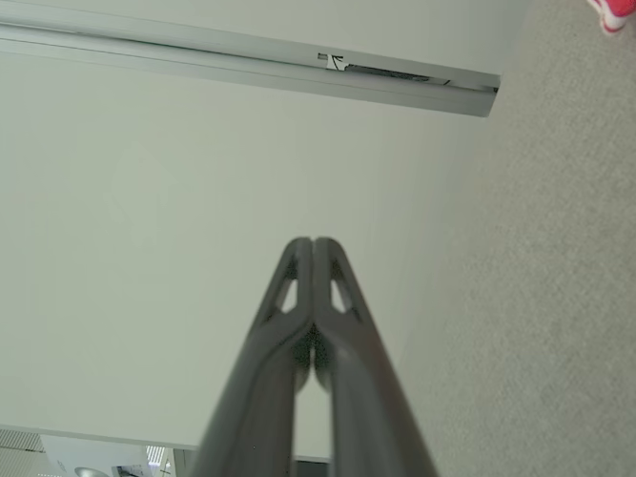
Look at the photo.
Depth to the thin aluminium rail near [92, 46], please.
approximately 65.7 cm

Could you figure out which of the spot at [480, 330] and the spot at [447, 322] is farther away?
the spot at [447, 322]

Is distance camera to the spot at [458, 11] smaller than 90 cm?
yep

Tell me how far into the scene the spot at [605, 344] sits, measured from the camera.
approximately 20.7 cm

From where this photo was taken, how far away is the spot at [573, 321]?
approximately 23.1 cm

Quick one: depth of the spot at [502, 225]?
approximately 32.3 cm

